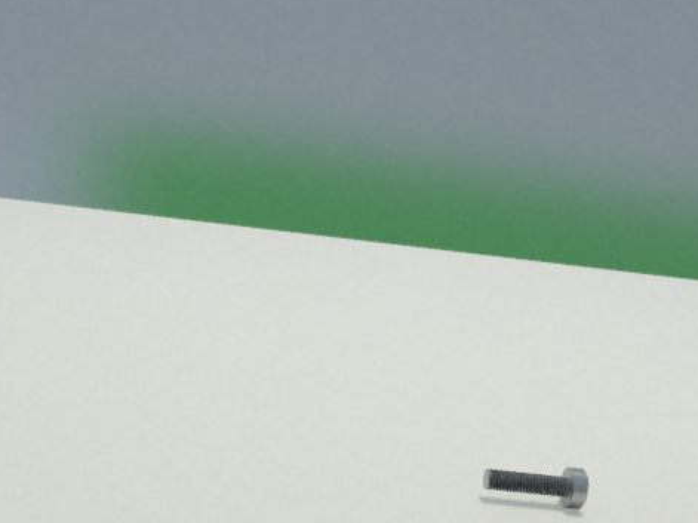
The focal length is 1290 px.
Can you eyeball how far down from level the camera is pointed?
Around 9°.

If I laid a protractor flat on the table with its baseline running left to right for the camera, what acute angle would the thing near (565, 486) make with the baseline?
Around 8°.

